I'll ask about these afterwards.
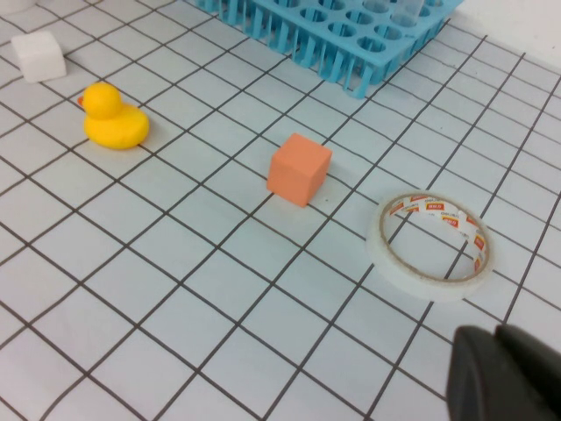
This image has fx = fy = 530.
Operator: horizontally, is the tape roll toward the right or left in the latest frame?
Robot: right
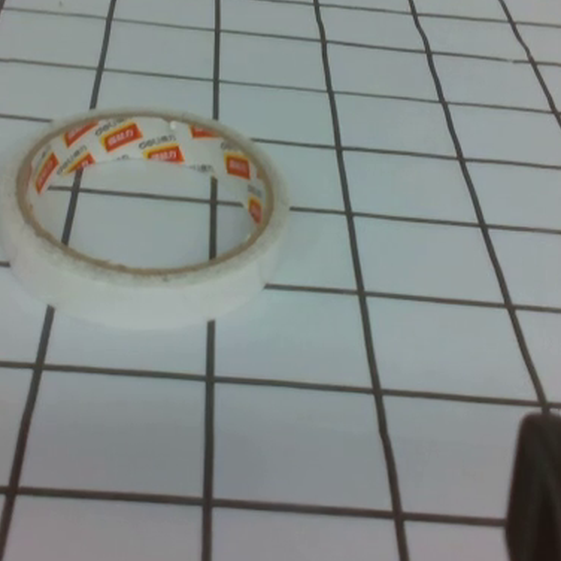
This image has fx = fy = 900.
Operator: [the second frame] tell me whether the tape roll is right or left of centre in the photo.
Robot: left
